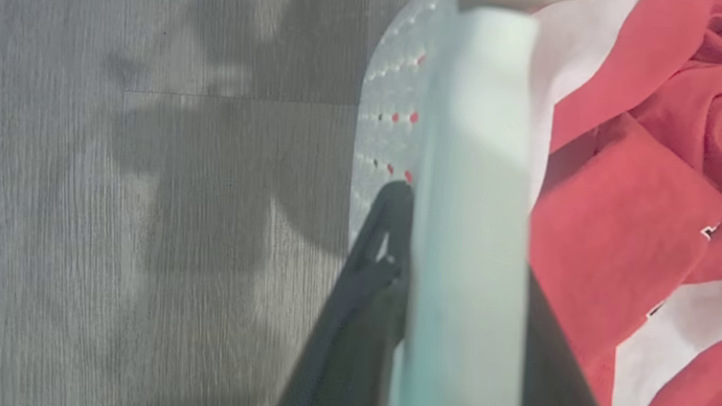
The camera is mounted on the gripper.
> Camera-to-point at (486, 366) range in centimetres? Number only.
6.5
> How far off is the point at (626, 222) from whoever took this picture in centimetres? Number only.
16.1
> What's the depth of the point at (664, 193) in this frame in centimetres? Number only.
15.8
> distance from camera to the point at (715, 126) in centimetres? Number only.
16.7
> Is the separation between the point at (279, 335) and the camera under 80 cm?
yes
> Determine whether the point at (569, 170) or the point at (57, 172) is closer to the camera.
point at (569, 170)
> Measure how far the point at (569, 170) and the point at (279, 335) are from each other. I need it in centimetres. Number only.
34.5
